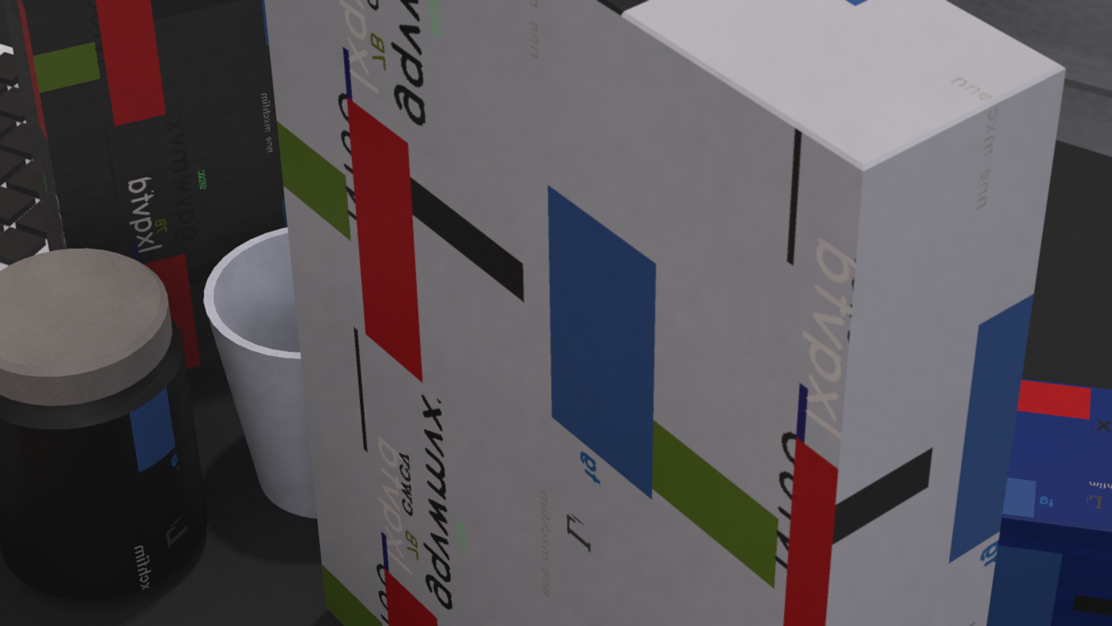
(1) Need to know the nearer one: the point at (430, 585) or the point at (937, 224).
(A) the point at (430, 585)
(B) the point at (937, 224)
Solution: B
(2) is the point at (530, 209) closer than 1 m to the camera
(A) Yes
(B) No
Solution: A
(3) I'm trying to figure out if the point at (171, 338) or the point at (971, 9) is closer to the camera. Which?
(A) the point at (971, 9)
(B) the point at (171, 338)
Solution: B
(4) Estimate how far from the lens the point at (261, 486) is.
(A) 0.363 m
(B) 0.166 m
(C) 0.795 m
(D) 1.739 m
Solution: C
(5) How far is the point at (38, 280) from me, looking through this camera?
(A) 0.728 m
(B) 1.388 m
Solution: A
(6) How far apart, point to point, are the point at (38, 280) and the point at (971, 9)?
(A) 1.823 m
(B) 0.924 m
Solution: B
